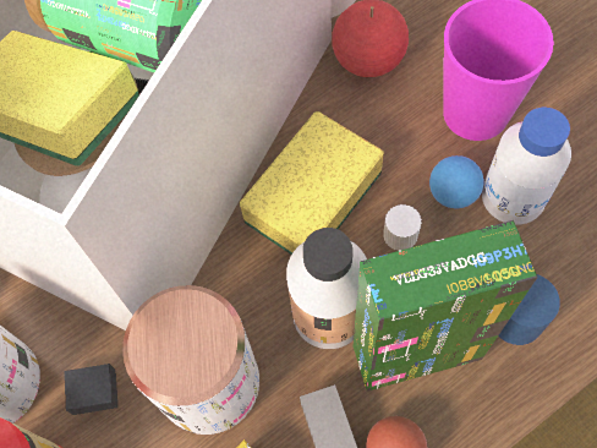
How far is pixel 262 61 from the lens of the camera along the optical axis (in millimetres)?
552

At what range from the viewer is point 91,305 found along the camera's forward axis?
0.565m

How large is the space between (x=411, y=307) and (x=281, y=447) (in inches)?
7.62

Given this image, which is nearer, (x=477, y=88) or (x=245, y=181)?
(x=477, y=88)

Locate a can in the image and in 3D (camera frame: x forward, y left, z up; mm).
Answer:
[192,359], at (469, 62, -80)

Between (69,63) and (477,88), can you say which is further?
(477,88)

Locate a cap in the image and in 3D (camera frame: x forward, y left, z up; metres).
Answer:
[401, 227], at (0.588, -0.076, -0.002)

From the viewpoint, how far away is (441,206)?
24.53 inches

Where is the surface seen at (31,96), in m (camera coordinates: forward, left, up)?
(0.500, 0.169, 0.081)

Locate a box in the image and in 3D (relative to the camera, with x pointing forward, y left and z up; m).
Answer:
(438, 302), at (0.413, -0.072, -0.040)

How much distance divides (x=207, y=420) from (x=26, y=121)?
219mm

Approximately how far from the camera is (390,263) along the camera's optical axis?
422mm

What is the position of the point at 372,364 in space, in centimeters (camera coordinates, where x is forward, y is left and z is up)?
(49.5, -4.6, -8.6)

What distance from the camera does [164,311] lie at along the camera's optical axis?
0.482 m

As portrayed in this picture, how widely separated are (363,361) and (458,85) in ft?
0.684

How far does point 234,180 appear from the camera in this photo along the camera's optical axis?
600 mm

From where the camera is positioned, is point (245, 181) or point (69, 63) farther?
point (245, 181)

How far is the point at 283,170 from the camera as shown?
0.601 metres

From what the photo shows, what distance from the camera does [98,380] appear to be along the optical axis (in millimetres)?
559

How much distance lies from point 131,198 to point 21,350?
6.90 inches
